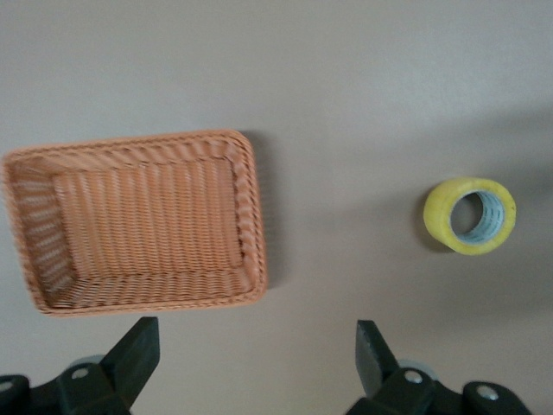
[request] Relative to my gripper, is the brown basket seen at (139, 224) on the left or the right?
[reply] left
[request] How much more forward travel do the fingers need to be level with the brown basket? I need it in centimetres.
[reply] 35.6
[request] In the camera on the hand, the brown basket is how much up or down from the gripper center line? I need it in centimetres. Positive means up.
[reply] +1.1
